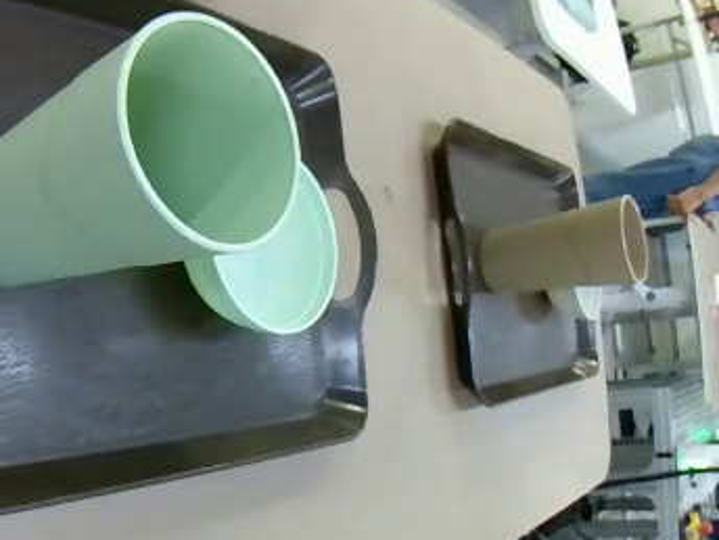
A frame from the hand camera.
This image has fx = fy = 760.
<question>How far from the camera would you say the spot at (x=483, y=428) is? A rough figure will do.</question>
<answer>Approximately 75 cm.</answer>
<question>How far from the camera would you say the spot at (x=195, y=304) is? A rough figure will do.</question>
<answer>Approximately 45 cm.</answer>
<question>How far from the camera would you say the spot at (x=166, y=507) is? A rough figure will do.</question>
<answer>Approximately 42 cm.</answer>
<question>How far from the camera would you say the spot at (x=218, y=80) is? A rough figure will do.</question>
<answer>Approximately 29 cm.</answer>
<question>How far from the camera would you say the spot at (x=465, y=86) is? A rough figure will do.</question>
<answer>Approximately 83 cm.</answer>
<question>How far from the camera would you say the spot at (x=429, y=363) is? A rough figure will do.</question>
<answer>Approximately 68 cm.</answer>
